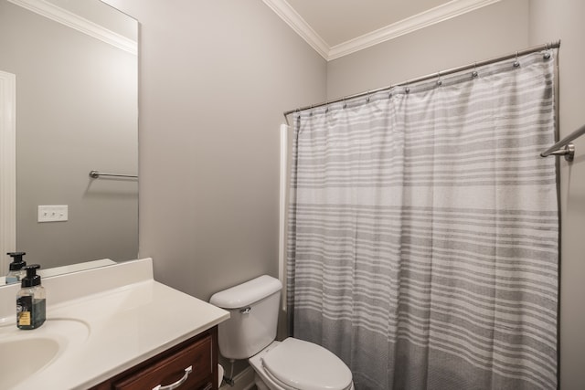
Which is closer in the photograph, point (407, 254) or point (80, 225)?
point (80, 225)

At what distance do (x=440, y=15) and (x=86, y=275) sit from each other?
268 cm

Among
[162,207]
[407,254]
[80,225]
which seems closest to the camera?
[80,225]

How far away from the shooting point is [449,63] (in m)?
1.85

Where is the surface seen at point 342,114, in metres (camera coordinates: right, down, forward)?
(0.32, -0.52, 1.59)

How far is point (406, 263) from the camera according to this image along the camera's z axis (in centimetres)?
135

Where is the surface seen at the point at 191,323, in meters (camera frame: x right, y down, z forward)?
(-0.31, 0.39, 0.75)

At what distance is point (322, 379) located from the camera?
1146 mm

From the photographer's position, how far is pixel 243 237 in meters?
1.54

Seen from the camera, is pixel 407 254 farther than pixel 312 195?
No

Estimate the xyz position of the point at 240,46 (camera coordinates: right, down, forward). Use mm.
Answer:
(-319, -921, 1517)

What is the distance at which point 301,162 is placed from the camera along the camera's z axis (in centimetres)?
178

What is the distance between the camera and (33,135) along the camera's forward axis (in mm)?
838

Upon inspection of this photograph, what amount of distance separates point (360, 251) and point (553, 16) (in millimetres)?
1393

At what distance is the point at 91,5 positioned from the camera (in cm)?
95

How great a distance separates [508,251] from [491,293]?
0.21 meters

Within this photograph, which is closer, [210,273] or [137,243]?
[137,243]

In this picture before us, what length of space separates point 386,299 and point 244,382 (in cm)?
104

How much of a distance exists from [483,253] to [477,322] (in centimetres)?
33

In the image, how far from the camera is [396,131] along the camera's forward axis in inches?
53.4

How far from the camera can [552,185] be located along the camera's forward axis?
3.22 ft

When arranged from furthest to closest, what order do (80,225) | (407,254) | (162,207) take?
1. (407,254)
2. (162,207)
3. (80,225)

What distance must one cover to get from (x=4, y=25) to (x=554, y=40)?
203 centimetres
